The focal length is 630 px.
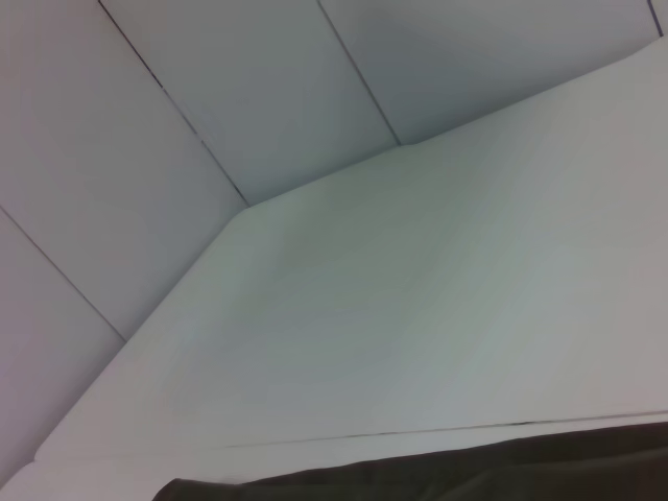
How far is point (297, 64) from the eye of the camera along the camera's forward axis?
3.307ft

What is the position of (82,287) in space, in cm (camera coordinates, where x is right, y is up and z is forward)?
(-40.1, -5.3, 99.6)

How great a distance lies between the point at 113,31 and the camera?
1102 millimetres

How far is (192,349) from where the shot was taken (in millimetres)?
839

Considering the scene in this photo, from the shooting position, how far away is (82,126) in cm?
103.5

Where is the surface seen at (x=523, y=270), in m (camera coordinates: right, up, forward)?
(0.160, -0.015, 0.555)

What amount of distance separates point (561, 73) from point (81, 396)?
82.8 cm

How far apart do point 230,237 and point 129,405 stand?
421 mm

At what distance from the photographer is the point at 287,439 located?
549mm

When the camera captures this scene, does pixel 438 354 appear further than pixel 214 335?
No

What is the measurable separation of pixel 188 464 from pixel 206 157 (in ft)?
2.393

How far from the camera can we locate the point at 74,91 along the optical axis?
3.386 ft

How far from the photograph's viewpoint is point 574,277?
50.9 cm

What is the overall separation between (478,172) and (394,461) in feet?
1.402

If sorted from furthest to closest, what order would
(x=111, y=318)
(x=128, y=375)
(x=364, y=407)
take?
1. (x=111, y=318)
2. (x=128, y=375)
3. (x=364, y=407)

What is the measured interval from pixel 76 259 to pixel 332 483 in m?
0.683

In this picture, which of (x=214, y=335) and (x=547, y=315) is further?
(x=214, y=335)

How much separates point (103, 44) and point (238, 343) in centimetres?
62.6

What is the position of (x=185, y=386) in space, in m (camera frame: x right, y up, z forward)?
(-0.185, -0.159, 0.758)

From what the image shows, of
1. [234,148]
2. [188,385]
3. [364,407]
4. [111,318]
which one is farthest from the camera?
[234,148]

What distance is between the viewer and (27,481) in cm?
80.1

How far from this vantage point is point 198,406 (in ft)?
2.284
